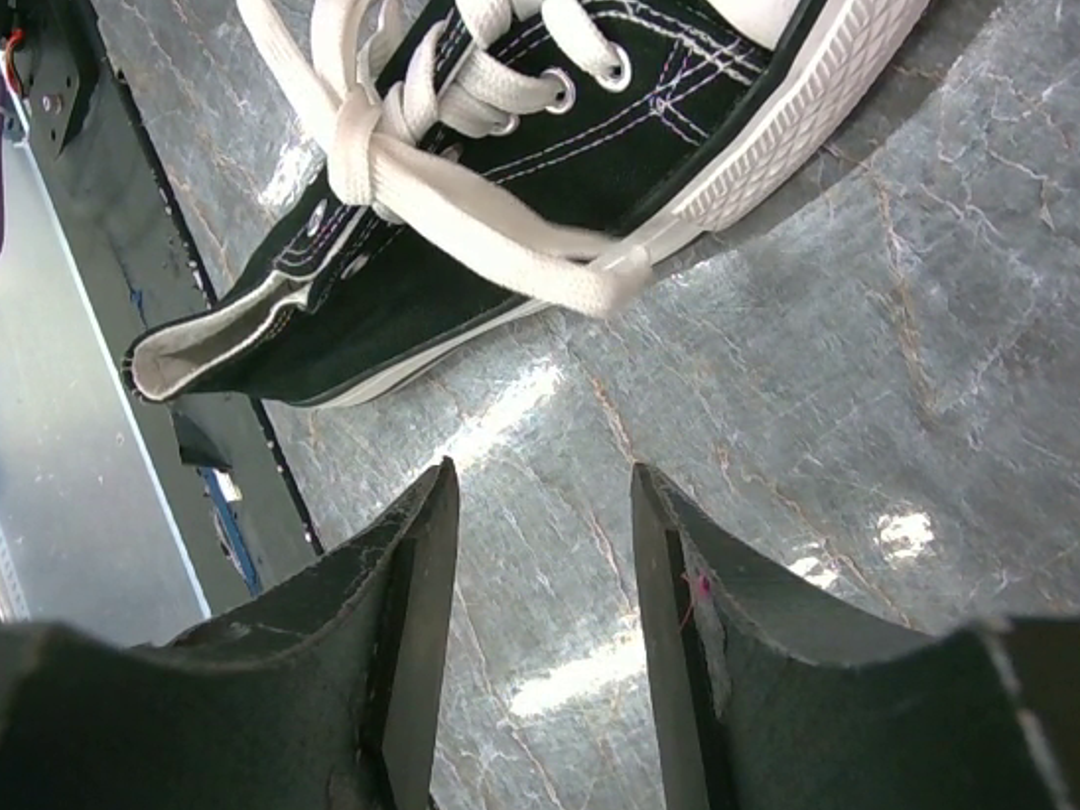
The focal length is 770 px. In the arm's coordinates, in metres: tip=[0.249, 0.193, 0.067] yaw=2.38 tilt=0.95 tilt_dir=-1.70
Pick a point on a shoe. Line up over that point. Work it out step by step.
Shoe: at (617, 73)
Where the gripper would land: (693, 435)
Gap right in the image ≈ 0.003 m
Gap up in the image ≈ 0.080 m
Image right, in the arm's axes = (cos(yaw), sin(yaw)) = (cos(2.38), sin(2.38)) = (-0.724, 0.690)
Image up, in the arm's axes = (-sin(yaw), cos(yaw)) = (-0.690, -0.724)
Move = gap right · image right + gap up · image up = 0.003 · (-0.724, 0.690) + 0.080 · (-0.690, -0.724) = (-0.057, -0.056) m
New position = tip + move = (0.249, 0.193) + (-0.057, -0.056) = (0.192, 0.137) m
Distance to move = √((-0.057)² + (-0.056)²) = 0.080 m
Lined up to begin with (within 0.02 m)? 0.080 ≥ 0.02, so no
